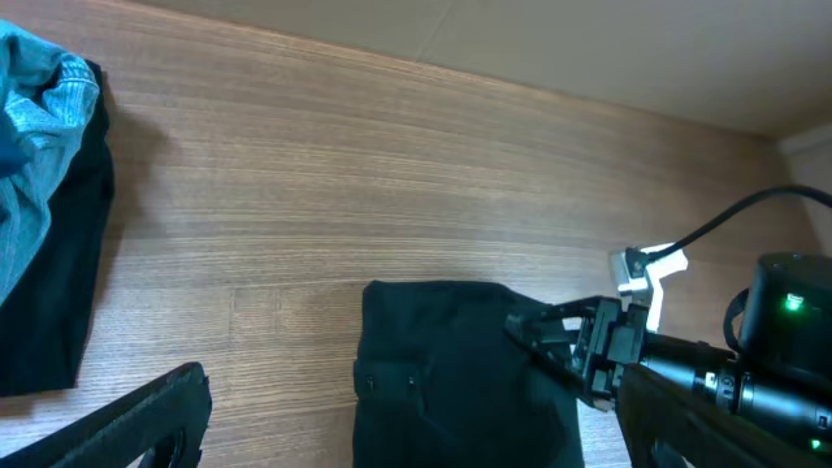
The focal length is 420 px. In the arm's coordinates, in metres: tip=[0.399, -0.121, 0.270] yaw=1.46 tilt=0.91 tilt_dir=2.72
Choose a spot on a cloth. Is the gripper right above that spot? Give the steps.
Cloth: pixel (47, 79)
Where the gripper would land: (285, 400)
Gap right in the image ~ -0.182 m
Gap up in the image ~ 0.190 m
Image right, in the arm's axes = (cos(yaw), sin(yaw)) = (cos(1.46), sin(1.46)) = (0.111, 0.994)
Image up, in the arm's axes = (-sin(yaw), cos(yaw)) = (-0.994, 0.111)
Move = gap right * image right + gap up * image up = -0.182 * (0.111, 0.994) + 0.190 * (-0.994, 0.111) = (-0.209, -0.160) m
Goal = tip + move = (0.399, -0.121) + (-0.209, -0.160) = (0.190, -0.281) m
Distance to move = sqrt((-0.209)**2 + (-0.160)**2) = 0.263 m
Lined up (within 0.02 m)? 0.263 >= 0.02, so no
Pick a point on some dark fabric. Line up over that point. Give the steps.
Dark fabric: pixel (460, 408)
Where the gripper would land: (285, 400)
Gap right in the image ~ 0.156 m
Gap up in the image ~ -0.005 m
Image right, in the arm's axes = (cos(yaw), sin(yaw)) = (cos(1.46), sin(1.46)) = (0.111, 0.994)
Image up, in the arm's axes = (-sin(yaw), cos(yaw)) = (-0.994, 0.111)
Move = gap right * image right + gap up * image up = 0.156 * (0.111, 0.994) + (-0.005) * (-0.994, 0.111) = (0.022, 0.155) m
Goal = tip + move = (0.399, -0.121) + (0.022, 0.155) = (0.421, 0.034) m
Distance to move = sqrt(0.022**2 + 0.155**2) = 0.157 m
Lined up before moving (within 0.02 m)? 0.157 >= 0.02, so no
